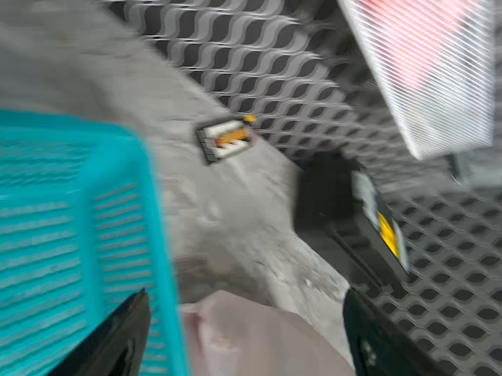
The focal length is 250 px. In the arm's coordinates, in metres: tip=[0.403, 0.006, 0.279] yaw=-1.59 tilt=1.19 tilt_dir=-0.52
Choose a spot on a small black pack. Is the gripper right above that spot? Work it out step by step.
Small black pack: pixel (226, 139)
Spot straight below the gripper: (47, 306)
Offset right in the image ≈ 0.209 m
Offset up in the image ≈ 0.281 m
Image right, in the arm's axes = (cos(yaw), sin(yaw)) = (cos(-1.59), sin(-1.59)) = (-0.019, -1.000)
Image up, in the arm's axes = (-sin(yaw), cos(yaw)) = (1.000, -0.019)
Move = offset right * image right + offset up * image up = 0.209 * (-0.019, -1.000) + 0.281 * (1.000, -0.019) = (0.277, -0.214) m
Target = tip + move = (0.403, 0.006) + (0.277, -0.214) = (0.680, -0.208) m
Distance to move = sqrt(0.277^2 + (-0.214)^2) = 0.350 m
Lined up (within 0.02 m)? 0.350 >= 0.02, so no
